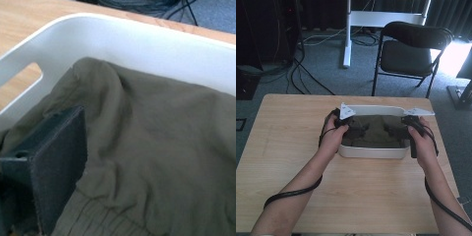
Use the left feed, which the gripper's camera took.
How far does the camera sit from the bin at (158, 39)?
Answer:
about 9.0 inches
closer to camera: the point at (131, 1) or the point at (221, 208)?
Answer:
the point at (221, 208)
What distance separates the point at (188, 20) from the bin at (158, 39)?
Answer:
about 53.2 inches
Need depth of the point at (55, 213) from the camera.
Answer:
about 3.0 inches
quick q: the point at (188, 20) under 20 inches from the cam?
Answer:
no
